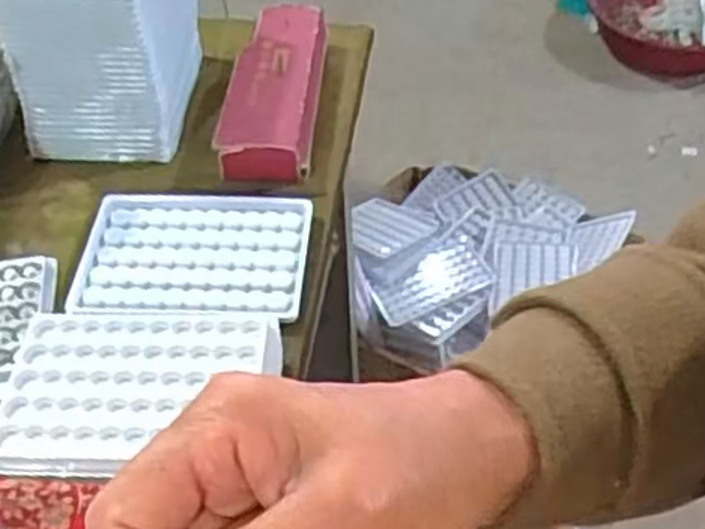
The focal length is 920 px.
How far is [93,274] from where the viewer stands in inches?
20.85

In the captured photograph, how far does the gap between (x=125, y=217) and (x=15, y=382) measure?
14.6 cm

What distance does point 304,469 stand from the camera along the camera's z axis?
0.788 feet

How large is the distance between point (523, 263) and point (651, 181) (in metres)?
0.715

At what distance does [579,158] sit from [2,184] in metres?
1.254

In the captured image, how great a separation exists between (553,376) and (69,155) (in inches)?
16.82

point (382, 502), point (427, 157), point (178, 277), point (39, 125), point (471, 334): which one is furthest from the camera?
point (427, 157)

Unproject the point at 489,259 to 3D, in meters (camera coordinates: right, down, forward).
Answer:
(0.156, -0.006, 1.053)

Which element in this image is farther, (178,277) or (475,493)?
(178,277)

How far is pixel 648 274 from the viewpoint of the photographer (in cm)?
31.7

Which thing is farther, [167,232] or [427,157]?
[427,157]

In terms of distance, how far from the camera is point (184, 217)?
553mm

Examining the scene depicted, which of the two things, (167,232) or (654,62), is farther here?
(654,62)

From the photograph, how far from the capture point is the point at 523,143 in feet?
5.611

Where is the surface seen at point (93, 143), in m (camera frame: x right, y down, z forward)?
(-0.167, -0.078, 0.597)

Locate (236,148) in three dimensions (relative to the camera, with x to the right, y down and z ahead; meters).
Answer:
(-0.071, -0.071, 0.566)

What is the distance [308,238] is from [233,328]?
4.17 inches

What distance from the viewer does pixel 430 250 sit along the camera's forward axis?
107.6 centimetres

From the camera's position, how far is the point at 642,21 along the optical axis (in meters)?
1.867

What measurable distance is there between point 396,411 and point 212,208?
0.328m

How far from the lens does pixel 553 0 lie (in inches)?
82.23

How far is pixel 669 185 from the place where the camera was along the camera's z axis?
166.1 centimetres

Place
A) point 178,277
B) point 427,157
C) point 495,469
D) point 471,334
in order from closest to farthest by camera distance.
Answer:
point 495,469 < point 178,277 < point 471,334 < point 427,157
